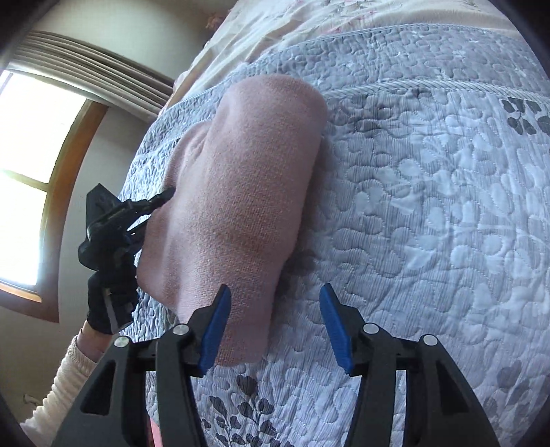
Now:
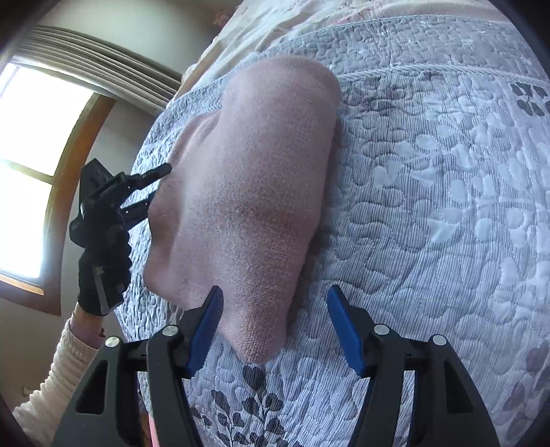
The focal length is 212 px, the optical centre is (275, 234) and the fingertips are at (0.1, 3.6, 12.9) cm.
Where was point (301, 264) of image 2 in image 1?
[274, 285]
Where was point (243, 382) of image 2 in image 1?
[238, 389]
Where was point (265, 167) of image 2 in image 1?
[242, 194]
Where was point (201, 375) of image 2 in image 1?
[199, 383]
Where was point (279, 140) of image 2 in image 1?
[257, 168]
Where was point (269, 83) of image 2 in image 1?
[255, 105]
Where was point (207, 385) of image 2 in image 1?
[206, 392]
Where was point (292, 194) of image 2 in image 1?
[264, 221]
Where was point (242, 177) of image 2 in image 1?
[221, 202]
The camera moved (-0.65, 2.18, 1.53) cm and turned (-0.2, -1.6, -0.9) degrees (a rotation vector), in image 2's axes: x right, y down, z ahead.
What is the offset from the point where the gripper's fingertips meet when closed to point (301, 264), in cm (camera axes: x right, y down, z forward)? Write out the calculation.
Same point in image 1: (274, 285)
Lens distortion: too large to triangulate
Estimated depth: about 15.3 cm
Right of the camera = (x - centre x) * depth / focal length = (301 - 275) * 15.3 / 212 = 1.9 cm
Down from the camera = (y - centre y) * depth / focal length = (264 - 234) * 15.3 / 212 = 2.2 cm
From the fingertips = (right, down, depth) - fingertips = (1.9, 2.2, 15.3) - (0.1, 3.6, 12.9) = (1.8, -1.4, 2.4) cm
Between the fingers? no
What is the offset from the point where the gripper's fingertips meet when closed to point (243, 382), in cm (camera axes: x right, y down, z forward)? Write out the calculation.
Same point in image 1: (238, 389)
Lens distortion: too large to triangulate
Estimated depth: about 16.2 cm
Right of the camera: about -3.0 cm
Down from the camera: about 14.0 cm
From the fingertips = (right, down, depth) - fingertips = (-3.0, 14.0, 16.2) - (0.1, 3.6, 12.9) = (-3.1, 10.4, 3.3) cm
Between the fingers? no
